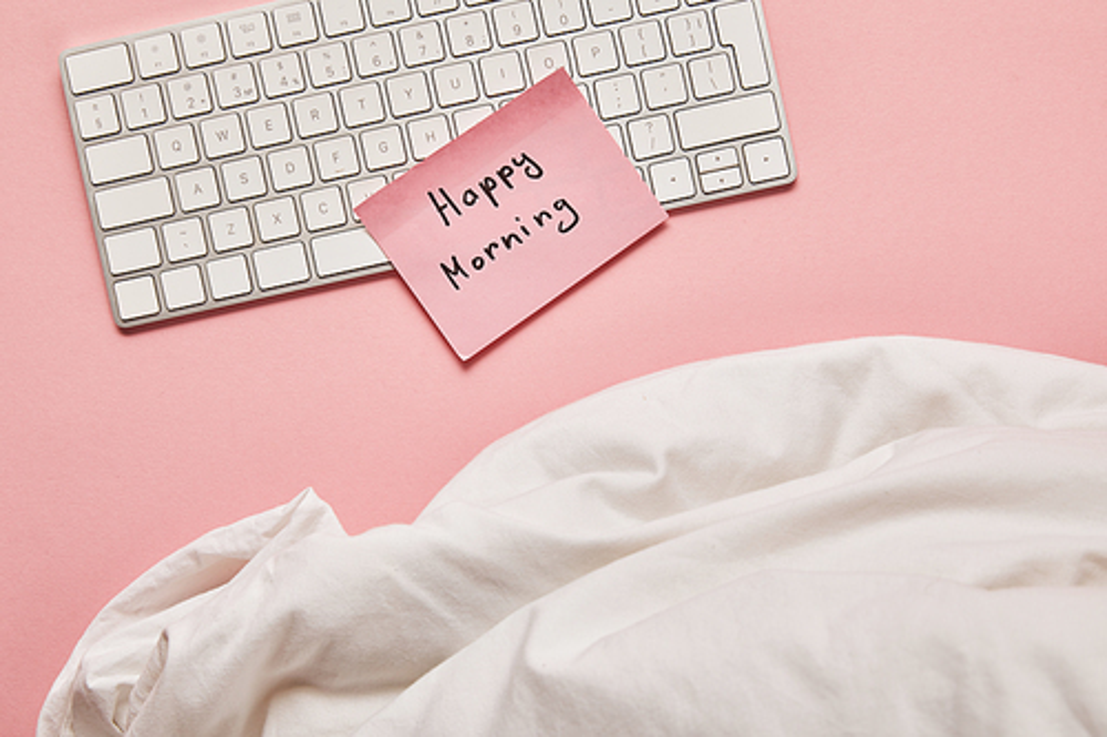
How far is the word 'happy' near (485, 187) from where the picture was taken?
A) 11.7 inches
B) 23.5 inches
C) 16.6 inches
C
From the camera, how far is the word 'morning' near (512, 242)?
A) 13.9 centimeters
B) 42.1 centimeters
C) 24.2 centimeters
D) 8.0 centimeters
B
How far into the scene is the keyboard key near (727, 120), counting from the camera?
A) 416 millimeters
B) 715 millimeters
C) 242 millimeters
A
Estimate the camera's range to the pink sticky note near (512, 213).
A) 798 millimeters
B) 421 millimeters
B
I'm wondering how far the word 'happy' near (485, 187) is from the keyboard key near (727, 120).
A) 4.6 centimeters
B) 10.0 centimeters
B
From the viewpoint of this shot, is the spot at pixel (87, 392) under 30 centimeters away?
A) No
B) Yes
A
